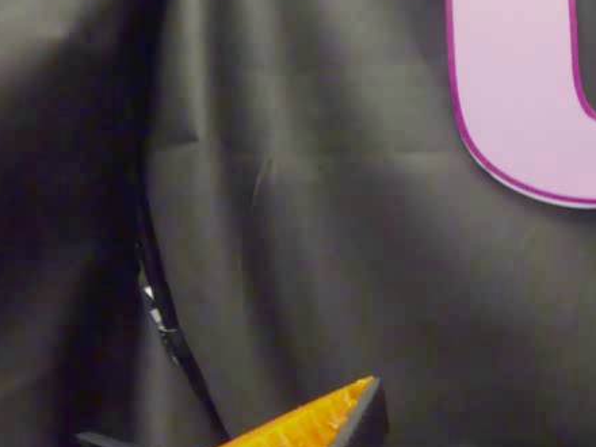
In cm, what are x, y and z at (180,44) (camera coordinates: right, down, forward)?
(-11.8, -16.7, 35.2)

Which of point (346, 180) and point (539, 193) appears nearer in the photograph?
point (539, 193)

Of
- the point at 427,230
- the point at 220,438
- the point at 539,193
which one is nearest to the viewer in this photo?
the point at 539,193

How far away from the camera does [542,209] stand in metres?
0.30

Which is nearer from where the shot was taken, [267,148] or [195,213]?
[195,213]

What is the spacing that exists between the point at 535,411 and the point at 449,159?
28.3cm

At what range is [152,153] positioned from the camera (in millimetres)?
374

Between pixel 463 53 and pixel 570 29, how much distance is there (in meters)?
0.09

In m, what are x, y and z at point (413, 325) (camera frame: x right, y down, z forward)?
(0.095, 0.102, 0.368)

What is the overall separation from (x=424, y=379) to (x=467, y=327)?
7.7cm

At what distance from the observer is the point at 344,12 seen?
352 millimetres

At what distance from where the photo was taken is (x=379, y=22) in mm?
339

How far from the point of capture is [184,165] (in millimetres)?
358

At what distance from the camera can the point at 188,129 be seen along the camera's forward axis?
352 mm

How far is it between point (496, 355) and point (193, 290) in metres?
0.27

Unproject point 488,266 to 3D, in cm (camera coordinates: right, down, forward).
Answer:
(15.0, 4.1, 33.0)

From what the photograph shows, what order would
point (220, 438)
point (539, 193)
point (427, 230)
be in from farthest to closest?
point (220, 438) → point (427, 230) → point (539, 193)

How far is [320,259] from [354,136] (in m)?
0.12

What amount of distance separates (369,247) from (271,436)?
0.893ft

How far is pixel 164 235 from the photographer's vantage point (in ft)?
1.24

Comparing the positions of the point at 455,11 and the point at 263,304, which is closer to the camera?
the point at 455,11

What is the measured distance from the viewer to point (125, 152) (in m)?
0.38

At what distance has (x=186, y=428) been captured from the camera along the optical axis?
36.8 cm
